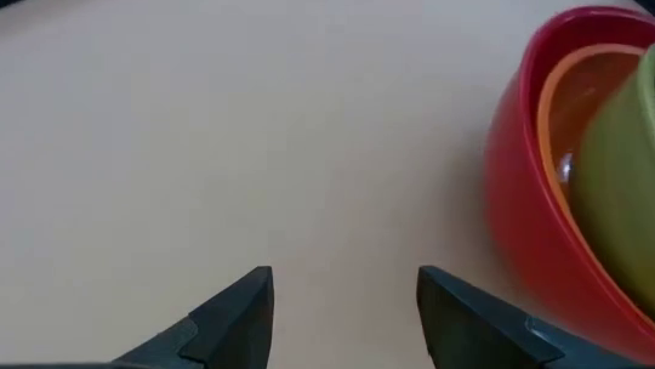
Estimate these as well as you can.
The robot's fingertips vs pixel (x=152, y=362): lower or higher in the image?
The robot's fingertips are higher in the image.
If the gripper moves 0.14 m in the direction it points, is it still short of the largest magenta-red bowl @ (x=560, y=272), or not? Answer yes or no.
No.
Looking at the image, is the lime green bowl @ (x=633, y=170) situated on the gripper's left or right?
To center on the lime green bowl @ (x=633, y=170), the arm must translate right.
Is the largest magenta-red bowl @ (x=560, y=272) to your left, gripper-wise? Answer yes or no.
No.
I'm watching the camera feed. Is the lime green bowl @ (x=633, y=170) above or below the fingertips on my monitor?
In the photo, the lime green bowl @ (x=633, y=170) is above the fingertips.
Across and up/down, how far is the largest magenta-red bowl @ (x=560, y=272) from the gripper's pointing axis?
To center the largest magenta-red bowl @ (x=560, y=272) on the tool axis, the gripper moves 12.8 cm right and 4.6 cm down.
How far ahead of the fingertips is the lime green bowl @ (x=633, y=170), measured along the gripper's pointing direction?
The forward offset of the lime green bowl @ (x=633, y=170) from the gripper's fingertips along the gripper's pointing direction is 10.8 cm.
